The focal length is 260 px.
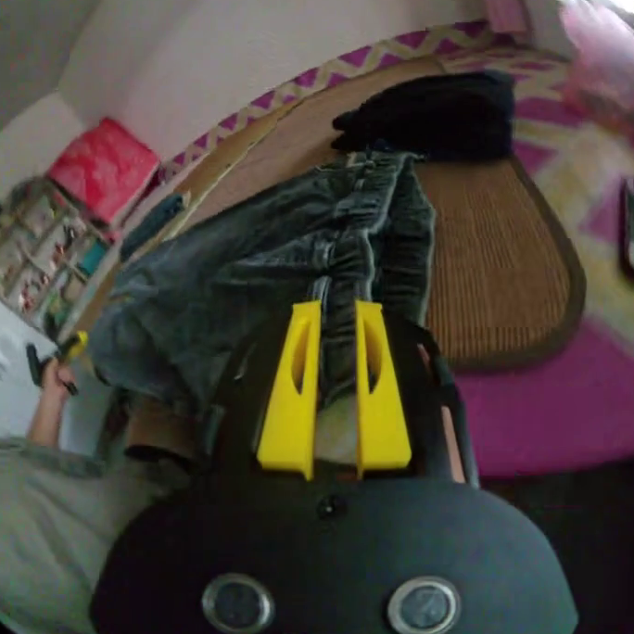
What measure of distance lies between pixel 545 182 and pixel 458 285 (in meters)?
0.205

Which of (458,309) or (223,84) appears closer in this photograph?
(458,309)

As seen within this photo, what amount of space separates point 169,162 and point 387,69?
225.6 cm

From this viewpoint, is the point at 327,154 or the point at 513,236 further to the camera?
the point at 327,154

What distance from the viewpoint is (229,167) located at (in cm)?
101.6

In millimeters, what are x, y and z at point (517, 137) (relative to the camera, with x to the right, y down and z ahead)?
(326, -294, 286)

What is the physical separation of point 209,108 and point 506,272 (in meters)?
2.438

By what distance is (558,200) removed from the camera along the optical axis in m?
0.201

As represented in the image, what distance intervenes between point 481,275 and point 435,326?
71 mm

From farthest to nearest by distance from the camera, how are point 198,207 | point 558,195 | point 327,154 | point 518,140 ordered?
point 198,207 > point 327,154 > point 518,140 > point 558,195

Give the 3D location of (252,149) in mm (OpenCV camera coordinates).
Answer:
(-301, -735, 1009)

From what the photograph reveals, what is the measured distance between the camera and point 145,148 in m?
2.023

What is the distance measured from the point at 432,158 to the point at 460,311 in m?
0.270

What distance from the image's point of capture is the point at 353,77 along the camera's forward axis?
1228 mm

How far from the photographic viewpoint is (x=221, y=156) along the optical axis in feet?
4.368

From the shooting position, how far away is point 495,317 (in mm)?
193

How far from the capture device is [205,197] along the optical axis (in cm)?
90.0

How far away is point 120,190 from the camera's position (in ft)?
6.446

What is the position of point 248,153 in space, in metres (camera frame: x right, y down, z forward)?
(-0.311, -0.704, 0.993)

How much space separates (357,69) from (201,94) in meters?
1.266

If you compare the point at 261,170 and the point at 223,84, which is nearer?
the point at 261,170

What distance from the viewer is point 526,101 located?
0.331 metres

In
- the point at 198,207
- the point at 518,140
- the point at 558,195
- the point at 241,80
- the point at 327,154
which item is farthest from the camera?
the point at 241,80
